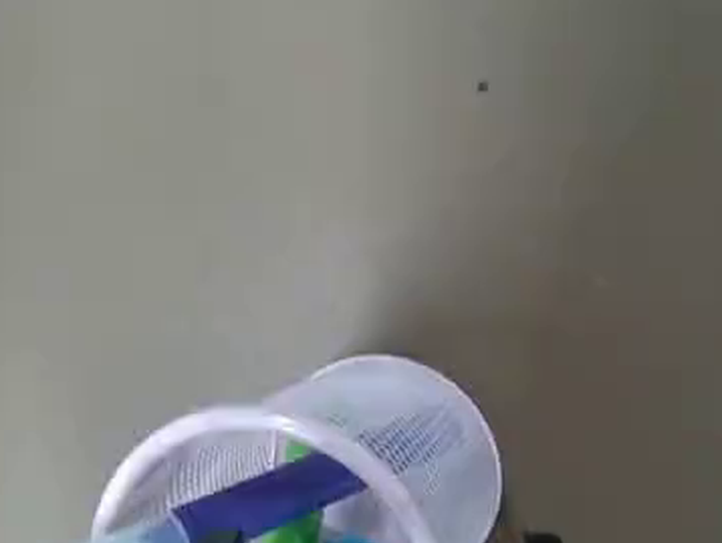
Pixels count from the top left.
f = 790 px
Q1. The point at 597,204 — depth? Reply in plain English.
A1. That's 23.8 cm.

Q2. Could you estimate how far the point at 438,326 is from the camera? Reply in plain English.
A2. Estimated at 25.6 cm.

Q3. Which is nearer in depth, the point at 487,392 or the point at 364,465? Reply in plain English.
A3. The point at 364,465 is nearer the lens.

Q4. What is the distance between the camera and the point at 204,210? Reply in plain English.
A4. Close to 28.1 cm.

